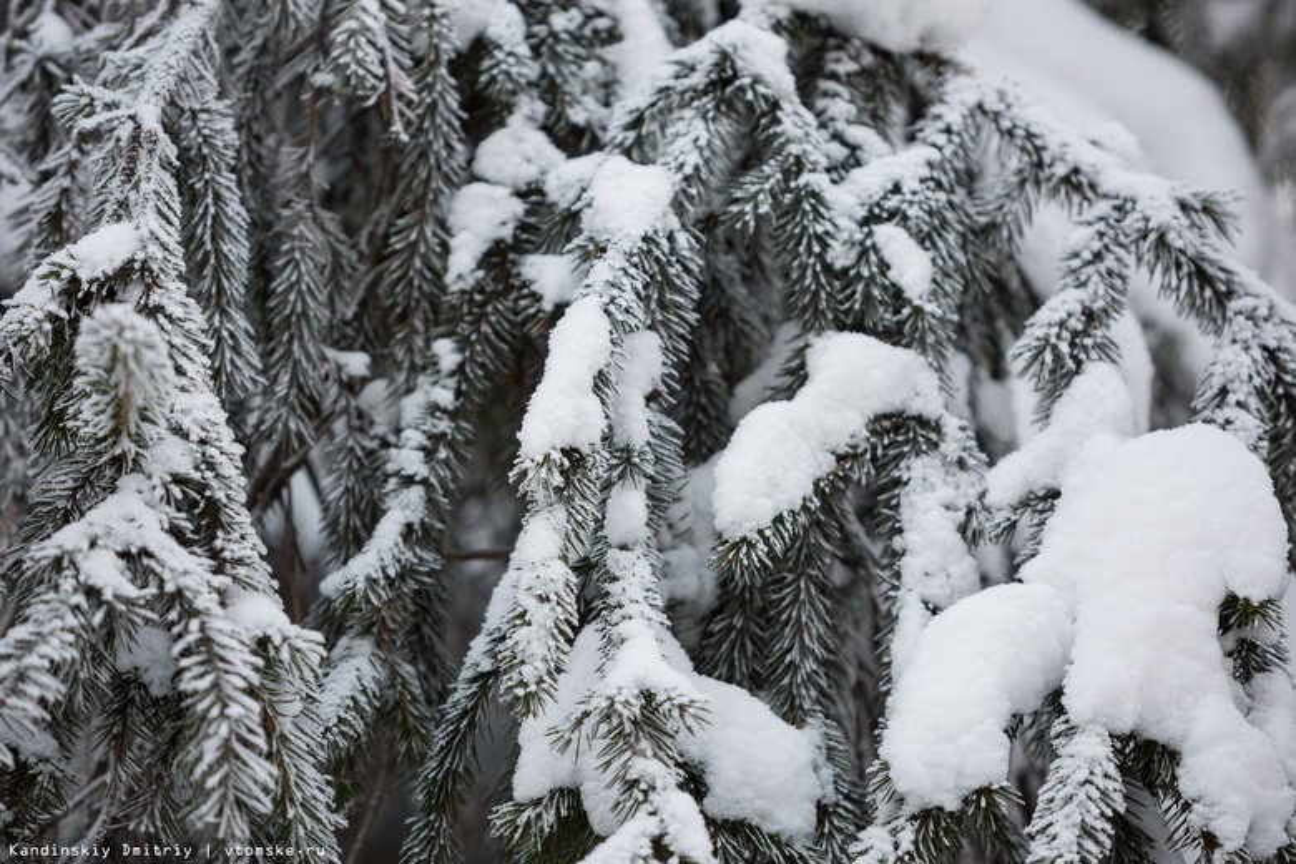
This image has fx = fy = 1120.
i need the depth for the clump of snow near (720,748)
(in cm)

49.2

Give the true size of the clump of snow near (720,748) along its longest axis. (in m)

0.130

